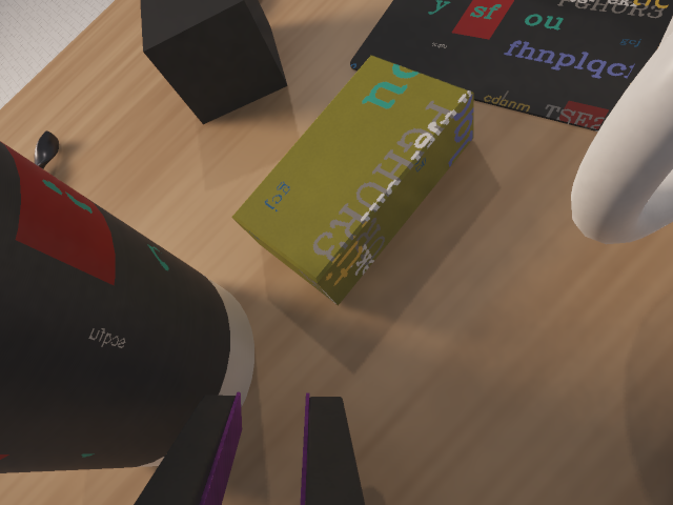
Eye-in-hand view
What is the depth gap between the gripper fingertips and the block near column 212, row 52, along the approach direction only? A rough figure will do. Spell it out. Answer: seven centimetres
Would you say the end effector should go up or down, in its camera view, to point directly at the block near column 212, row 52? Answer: up
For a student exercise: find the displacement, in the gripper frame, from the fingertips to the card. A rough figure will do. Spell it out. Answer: seven centimetres to the right / nine centimetres up / six centimetres forward
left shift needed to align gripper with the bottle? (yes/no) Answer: yes
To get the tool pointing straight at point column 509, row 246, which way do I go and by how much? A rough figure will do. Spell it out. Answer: six centimetres to the right / three centimetres up
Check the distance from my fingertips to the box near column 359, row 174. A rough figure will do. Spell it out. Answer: six centimetres
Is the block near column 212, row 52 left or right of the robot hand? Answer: left
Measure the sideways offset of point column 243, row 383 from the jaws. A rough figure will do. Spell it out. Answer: one centimetre to the left
